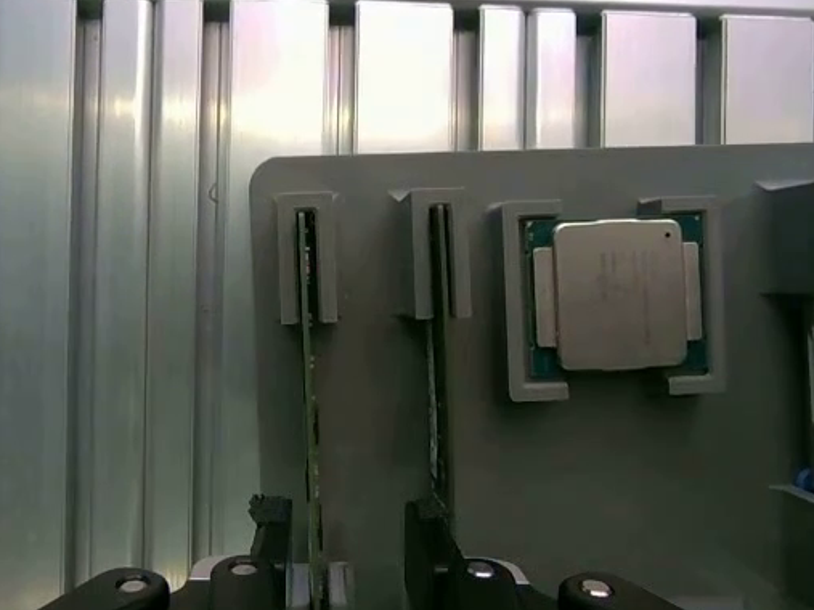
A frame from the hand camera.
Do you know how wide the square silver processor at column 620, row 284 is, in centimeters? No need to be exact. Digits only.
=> 4
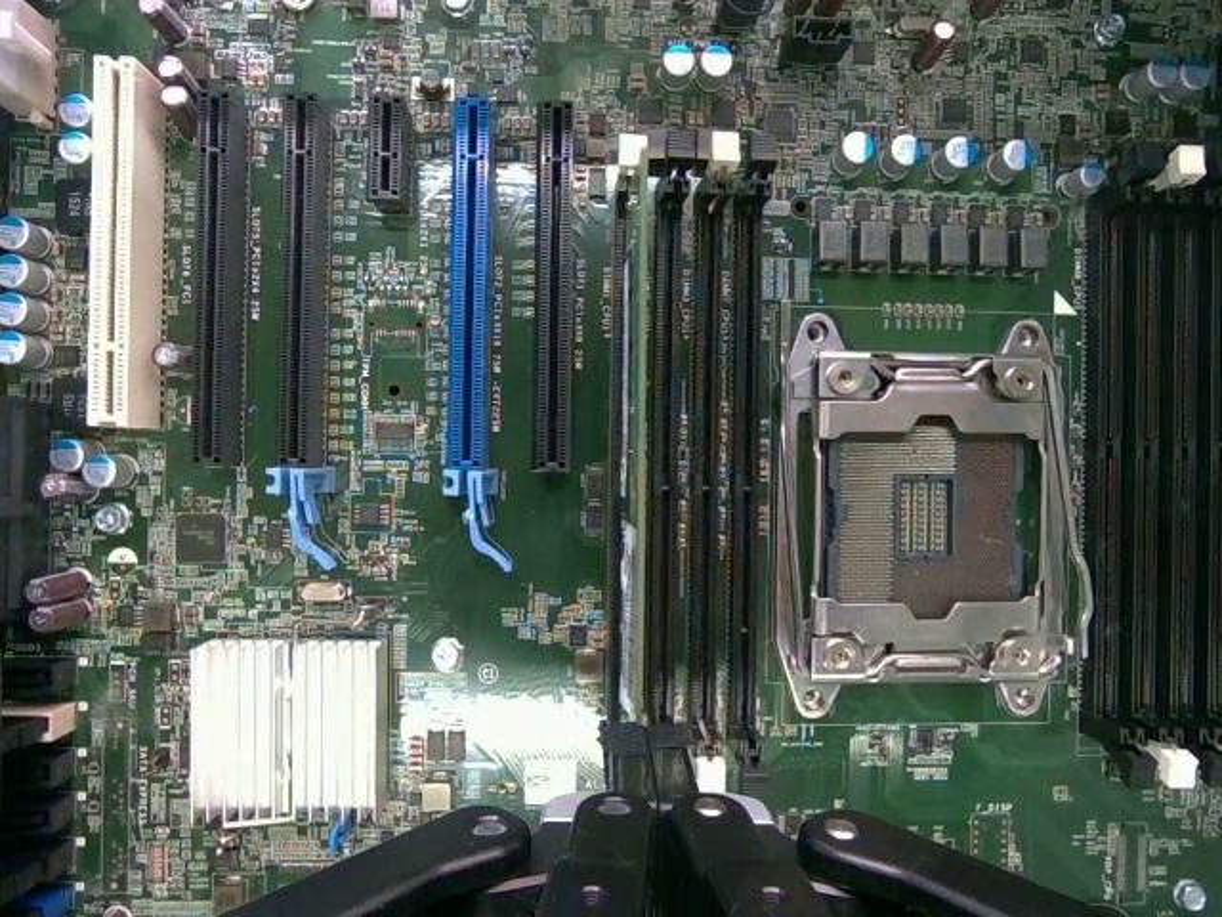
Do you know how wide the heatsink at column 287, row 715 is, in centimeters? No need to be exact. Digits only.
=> 5
